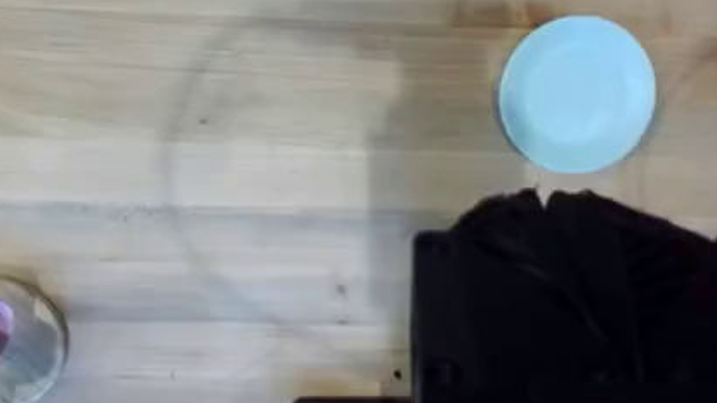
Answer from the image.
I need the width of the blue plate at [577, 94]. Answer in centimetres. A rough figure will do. Around 12 centimetres across.
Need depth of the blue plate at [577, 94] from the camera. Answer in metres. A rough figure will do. I'd say 0.46 metres.
